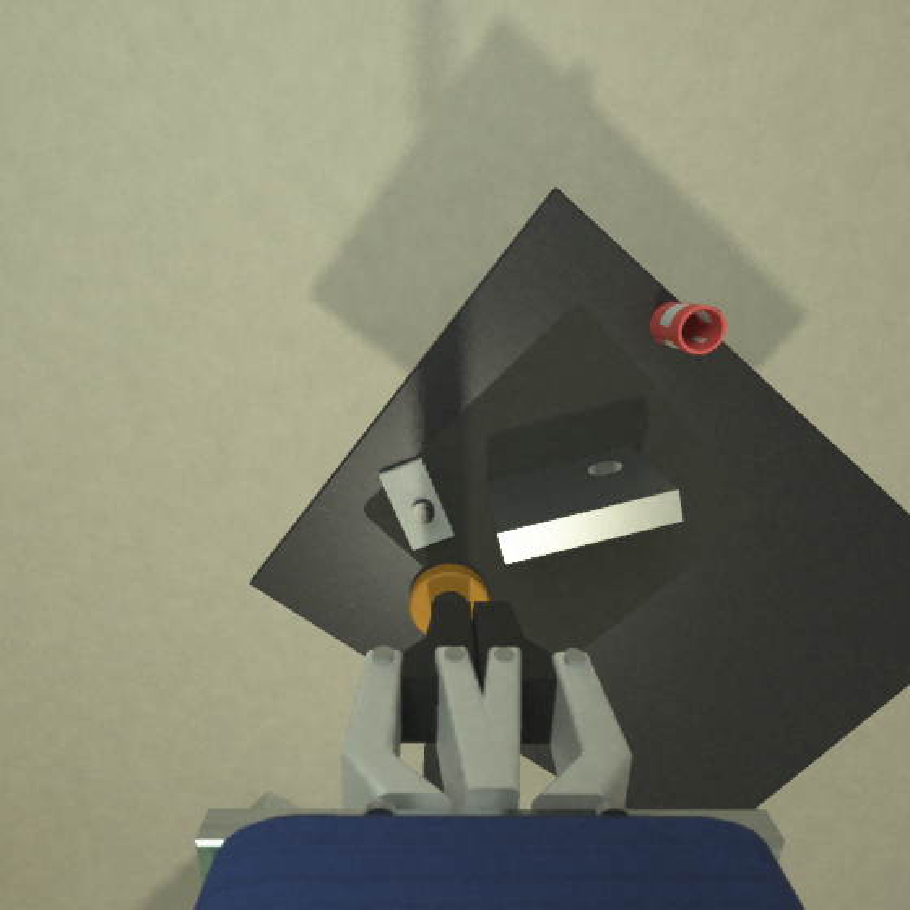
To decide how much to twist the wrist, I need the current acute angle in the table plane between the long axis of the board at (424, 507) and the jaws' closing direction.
approx. 67°
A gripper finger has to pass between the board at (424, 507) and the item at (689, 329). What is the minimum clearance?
approx. 26.3 centimeters
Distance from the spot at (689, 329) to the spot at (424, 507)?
approx. 31.9 centimeters
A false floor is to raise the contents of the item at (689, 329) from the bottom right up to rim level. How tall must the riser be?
approx. 6.5 centimeters
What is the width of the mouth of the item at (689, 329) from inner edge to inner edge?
approx. 3.5 centimeters
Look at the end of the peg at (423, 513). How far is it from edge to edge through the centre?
approx. 2.4 centimeters
